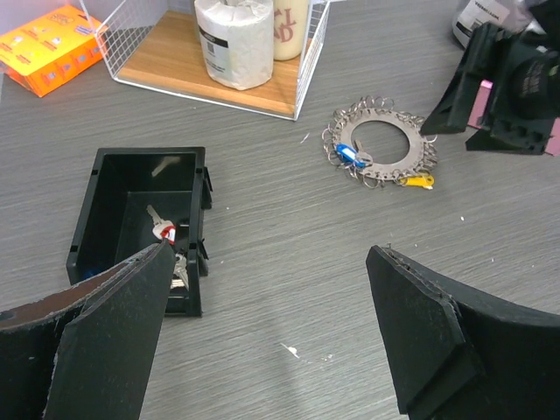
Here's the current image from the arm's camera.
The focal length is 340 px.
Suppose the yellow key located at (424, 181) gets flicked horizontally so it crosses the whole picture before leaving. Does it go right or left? Left.
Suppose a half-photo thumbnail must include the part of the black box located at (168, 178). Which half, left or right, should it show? Left.
